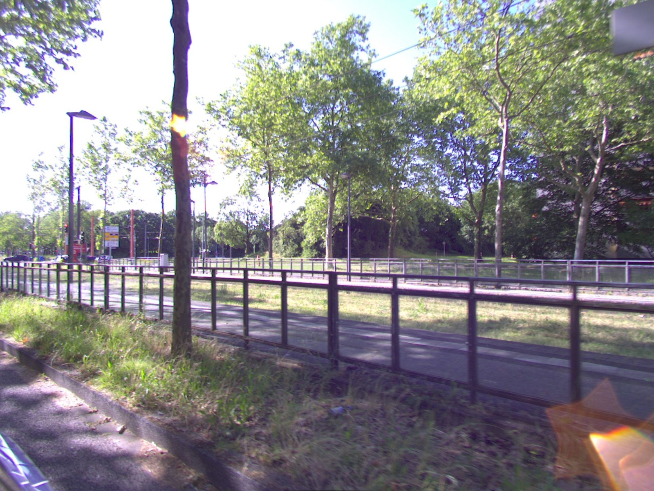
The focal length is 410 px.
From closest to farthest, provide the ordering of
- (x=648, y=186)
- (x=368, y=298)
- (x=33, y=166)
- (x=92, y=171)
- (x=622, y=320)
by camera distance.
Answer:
(x=622, y=320) < (x=368, y=298) < (x=648, y=186) < (x=92, y=171) < (x=33, y=166)

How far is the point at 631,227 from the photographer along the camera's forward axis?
3042cm

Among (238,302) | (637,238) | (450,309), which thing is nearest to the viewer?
(450,309)

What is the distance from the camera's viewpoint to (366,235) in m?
49.4

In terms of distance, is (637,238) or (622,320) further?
(637,238)

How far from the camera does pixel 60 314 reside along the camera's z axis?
7.97 meters

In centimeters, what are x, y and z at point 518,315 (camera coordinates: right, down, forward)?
(427, 151, 904)

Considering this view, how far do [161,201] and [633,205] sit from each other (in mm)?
38477

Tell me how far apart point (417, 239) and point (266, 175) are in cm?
3325

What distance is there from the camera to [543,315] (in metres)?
9.12

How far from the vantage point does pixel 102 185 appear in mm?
37288

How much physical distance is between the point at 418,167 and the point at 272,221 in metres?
29.6

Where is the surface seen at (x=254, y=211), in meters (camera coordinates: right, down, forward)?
(-11.60, -5.34, 65.90)

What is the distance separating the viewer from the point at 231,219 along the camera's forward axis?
67083mm

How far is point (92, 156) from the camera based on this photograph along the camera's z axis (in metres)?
36.5

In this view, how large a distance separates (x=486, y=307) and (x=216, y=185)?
2078 centimetres

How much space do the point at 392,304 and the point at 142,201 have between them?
121ft

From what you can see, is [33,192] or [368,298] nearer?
[368,298]

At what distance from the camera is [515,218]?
207ft

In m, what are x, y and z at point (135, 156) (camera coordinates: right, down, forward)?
(-13.55, -6.09, 28.94)

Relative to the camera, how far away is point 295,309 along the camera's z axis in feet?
34.5

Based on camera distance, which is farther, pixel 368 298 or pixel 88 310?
pixel 368 298

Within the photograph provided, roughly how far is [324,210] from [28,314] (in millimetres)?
35382
